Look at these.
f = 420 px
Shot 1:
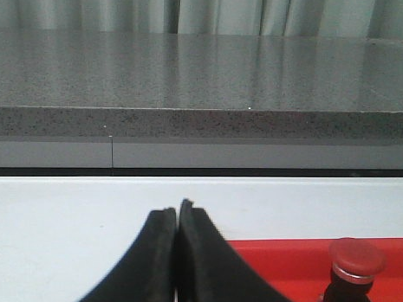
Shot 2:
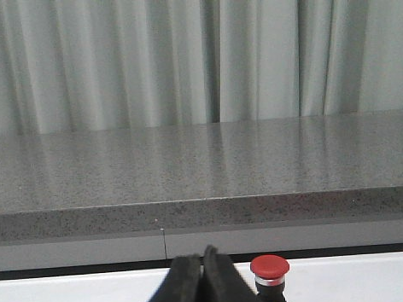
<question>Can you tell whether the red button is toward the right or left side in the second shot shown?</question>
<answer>Right.</answer>
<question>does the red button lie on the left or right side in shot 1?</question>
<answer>Right.</answer>
